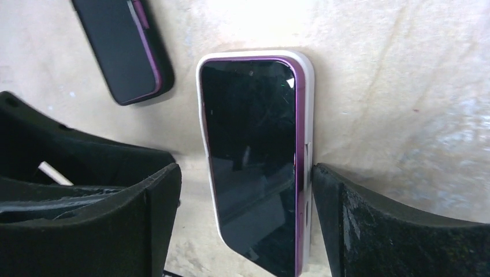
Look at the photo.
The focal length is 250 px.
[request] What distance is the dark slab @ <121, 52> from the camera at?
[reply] 18.7cm
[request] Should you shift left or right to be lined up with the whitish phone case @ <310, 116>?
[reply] right
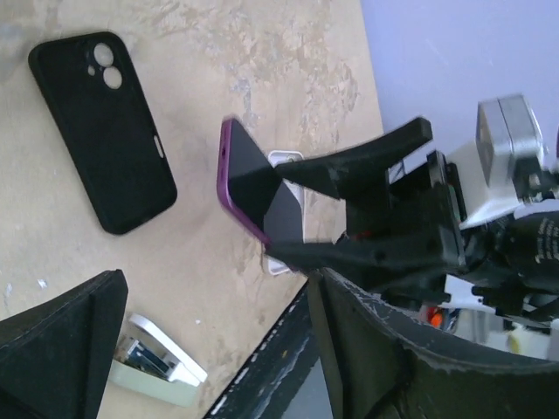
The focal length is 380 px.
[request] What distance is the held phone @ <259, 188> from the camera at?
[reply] 26.9cm
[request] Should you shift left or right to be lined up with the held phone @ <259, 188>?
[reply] right
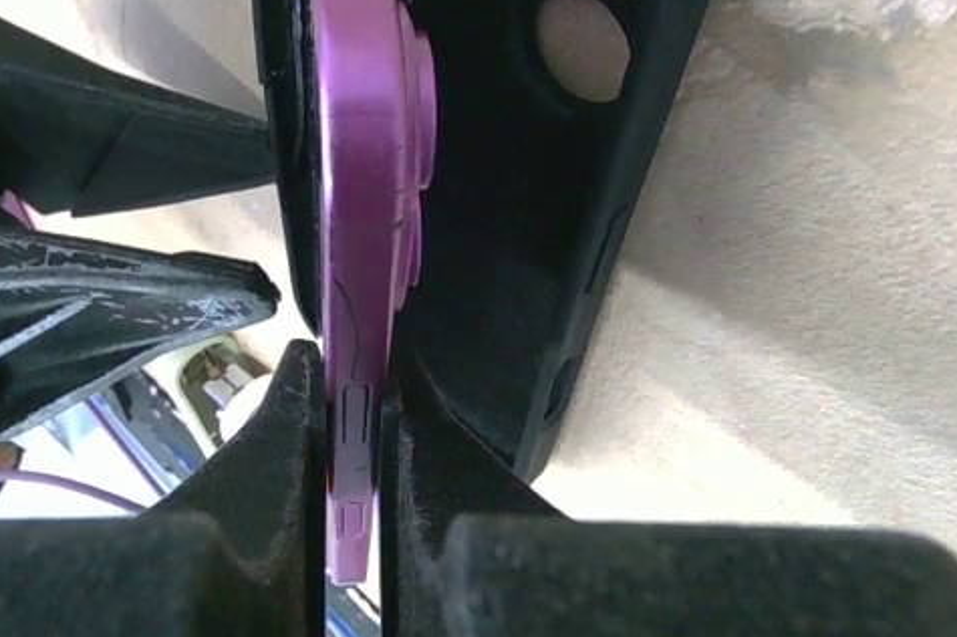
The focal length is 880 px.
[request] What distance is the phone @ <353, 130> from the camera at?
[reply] 7.7cm
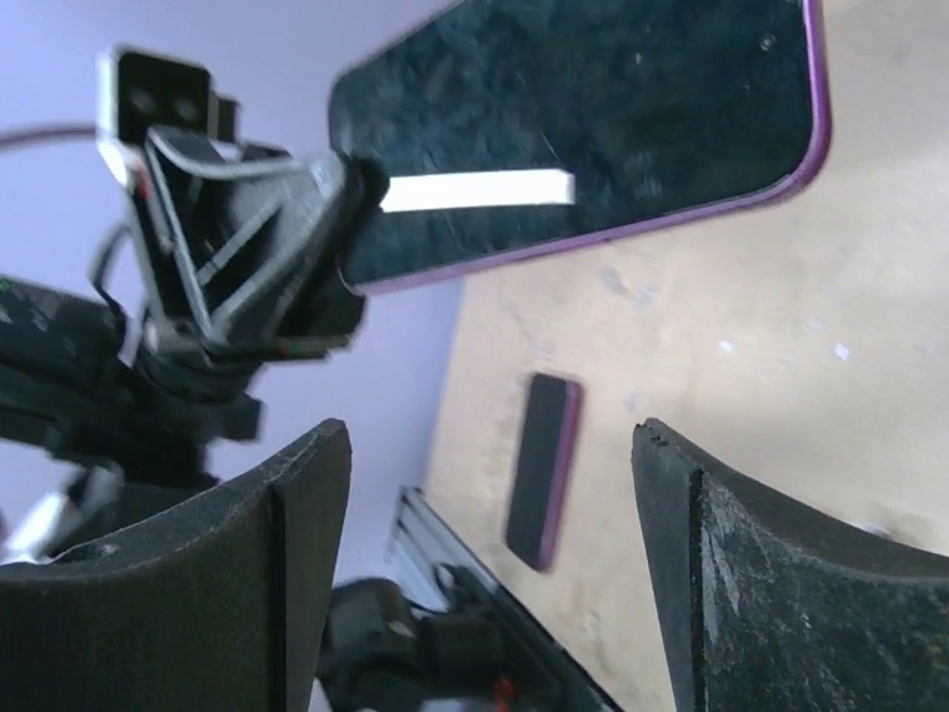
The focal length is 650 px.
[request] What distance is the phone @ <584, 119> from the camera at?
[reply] 13.7cm
